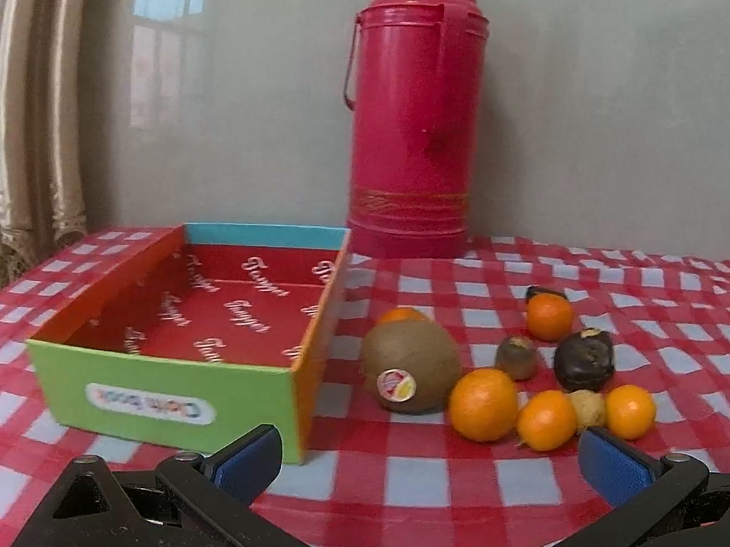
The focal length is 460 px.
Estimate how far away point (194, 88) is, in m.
0.534
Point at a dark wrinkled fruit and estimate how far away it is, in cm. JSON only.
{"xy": [585, 357], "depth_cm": 29.9}
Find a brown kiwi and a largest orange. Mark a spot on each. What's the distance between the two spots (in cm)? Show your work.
Brown kiwi: pixel (409, 360), depth ≈ 25.1 cm
Largest orange: pixel (484, 403), depth ≈ 23.3 cm
Difference across the image ≈ 4.5 cm
Depth difference = 25.1 - 23.3 = 1.8 cm
Total distance = √(difference across the image² + depth difference²) = √(4.5² + 1.8²) = 4.8 cm
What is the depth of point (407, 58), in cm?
40.5
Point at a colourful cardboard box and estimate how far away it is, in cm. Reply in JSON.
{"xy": [200, 340], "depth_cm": 30.7}
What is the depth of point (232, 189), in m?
0.603
